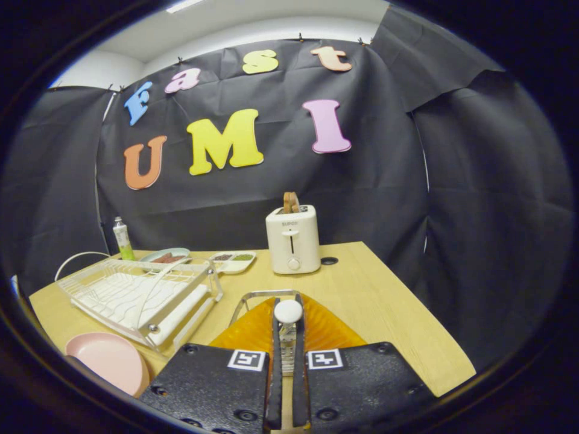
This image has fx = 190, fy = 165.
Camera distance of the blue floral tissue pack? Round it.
I can't answer that: there isn't a blue floral tissue pack in the photo.
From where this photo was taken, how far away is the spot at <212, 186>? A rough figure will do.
761 mm
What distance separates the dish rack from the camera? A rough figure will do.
318 mm
